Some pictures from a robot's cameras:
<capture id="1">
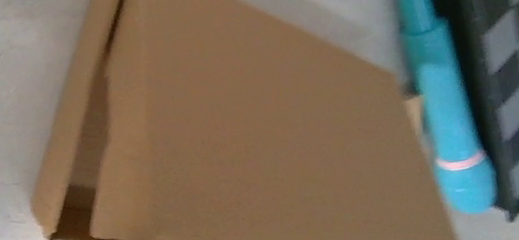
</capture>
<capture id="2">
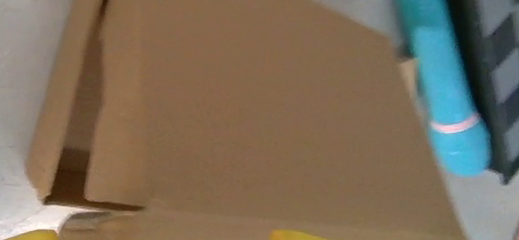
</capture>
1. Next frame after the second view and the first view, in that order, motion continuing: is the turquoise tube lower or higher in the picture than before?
Lower.
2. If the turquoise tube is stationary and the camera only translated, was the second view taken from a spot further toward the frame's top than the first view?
No.
